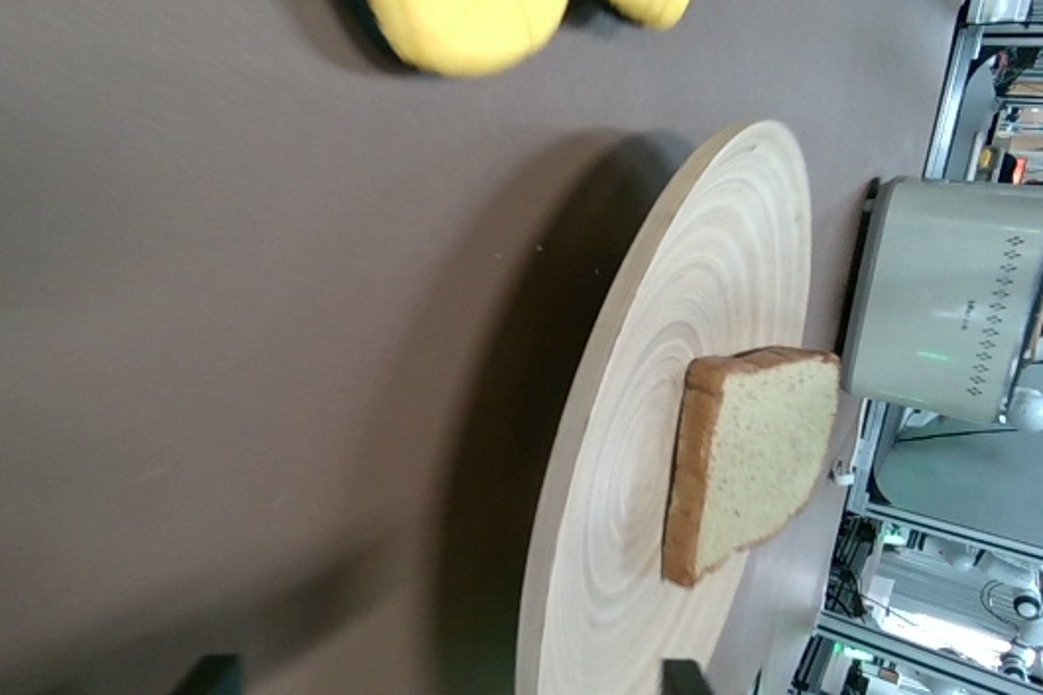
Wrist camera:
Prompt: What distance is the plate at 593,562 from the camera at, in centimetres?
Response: 27.6cm

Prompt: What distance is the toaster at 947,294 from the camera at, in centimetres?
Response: 81.3cm

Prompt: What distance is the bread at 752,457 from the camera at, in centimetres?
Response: 35.4cm

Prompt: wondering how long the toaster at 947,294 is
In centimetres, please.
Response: 25.2cm

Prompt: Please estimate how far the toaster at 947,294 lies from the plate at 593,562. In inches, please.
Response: 28.2in

